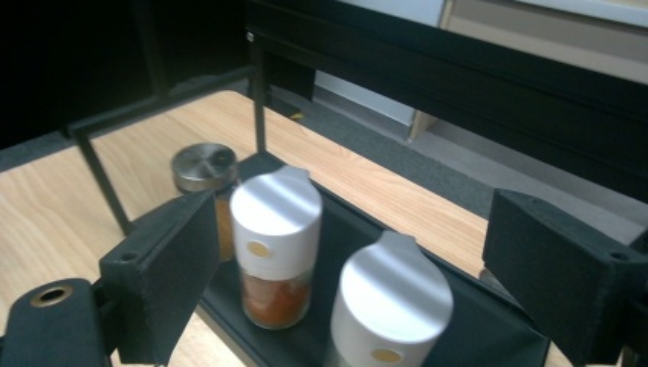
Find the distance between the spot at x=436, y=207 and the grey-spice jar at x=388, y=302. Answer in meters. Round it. The distance is about 0.29 meters.
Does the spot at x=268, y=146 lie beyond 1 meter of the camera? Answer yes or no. no
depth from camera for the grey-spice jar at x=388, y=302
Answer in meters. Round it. Maybe 0.17 meters.
